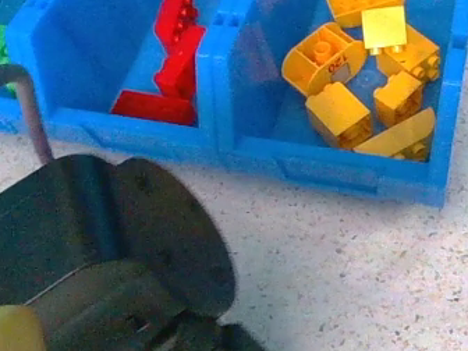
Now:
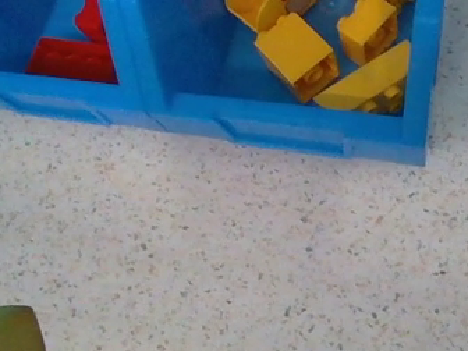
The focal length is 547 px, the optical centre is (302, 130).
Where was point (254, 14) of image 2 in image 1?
[305, 81]
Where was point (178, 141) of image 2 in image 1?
[233, 182]
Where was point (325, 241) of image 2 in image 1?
[356, 269]
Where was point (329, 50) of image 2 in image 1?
[366, 112]
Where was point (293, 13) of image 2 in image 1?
[337, 82]
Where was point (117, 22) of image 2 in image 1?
[208, 74]
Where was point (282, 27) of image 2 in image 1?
[328, 92]
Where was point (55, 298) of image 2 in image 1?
hidden
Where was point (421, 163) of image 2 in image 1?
[440, 207]
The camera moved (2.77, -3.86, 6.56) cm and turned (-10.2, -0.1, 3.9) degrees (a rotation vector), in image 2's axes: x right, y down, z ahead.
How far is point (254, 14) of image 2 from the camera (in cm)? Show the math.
In image 1: (305, 81)
Lens distortion: small
With the camera's turn undone = (305, 81) rotated by (10.2, 0.1, -3.9) degrees = (299, -20)
Shift in x = 299 - 254 = 45 px
Pixels from centre = 299 - 302 = -3 px
Depth = (focal length * move right - pixels from centre * move ahead) / shift = (547 * 2.77 - (-3) * 6.56) / 45 = (1515.19 - (-19.68)) / 45 = 1534.87 / 45 = 34.1 cm
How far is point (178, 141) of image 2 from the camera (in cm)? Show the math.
In image 1: (233, 182)
Lens distortion: small
With the camera's turn undone = (233, 182) rotated by (10.2, 0.1, -3.9) degrees = (234, 89)
Shift in x = 234 - 178 = 56 px
Pixels from centre = 234 - 302 = -68 px
Depth = (focal length * move right - pixels from centre * move ahead) / shift = (547 * 2.77 - (-68) * 6.56) / 56 = (1515.19 - (-446.08)) / 56 = 1961.27 / 56 = 35.0 cm
